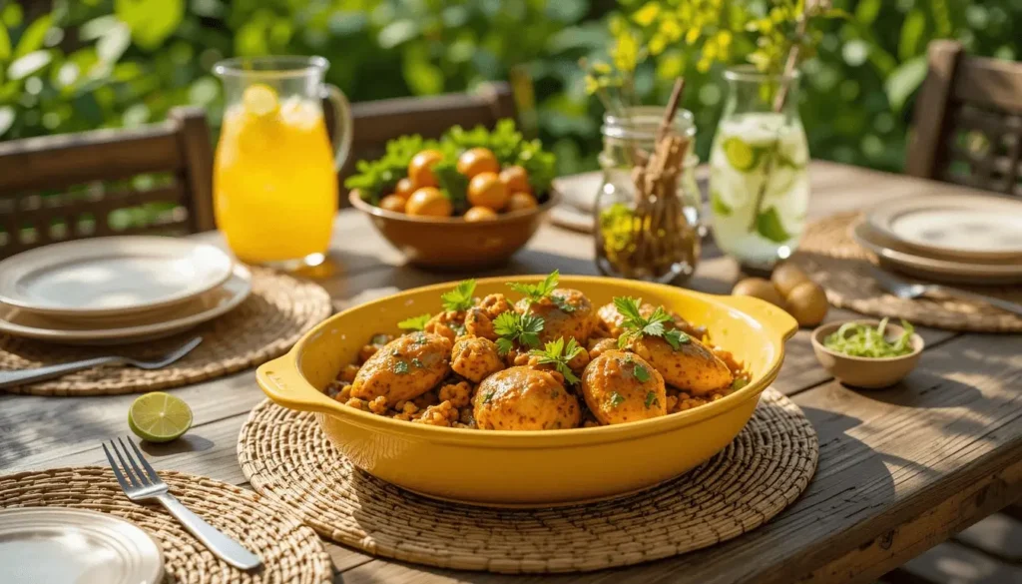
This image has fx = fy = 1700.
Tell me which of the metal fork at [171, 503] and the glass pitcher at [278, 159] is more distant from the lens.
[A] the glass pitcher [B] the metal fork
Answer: [A]
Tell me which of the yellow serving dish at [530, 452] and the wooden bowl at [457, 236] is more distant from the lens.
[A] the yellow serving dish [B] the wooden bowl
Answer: [B]
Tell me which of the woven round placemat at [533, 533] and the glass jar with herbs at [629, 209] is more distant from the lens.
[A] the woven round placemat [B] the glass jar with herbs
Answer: [B]
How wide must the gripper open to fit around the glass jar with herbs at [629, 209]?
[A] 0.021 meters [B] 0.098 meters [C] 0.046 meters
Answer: [B]
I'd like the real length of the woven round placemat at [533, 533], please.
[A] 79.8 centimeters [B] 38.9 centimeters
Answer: [B]
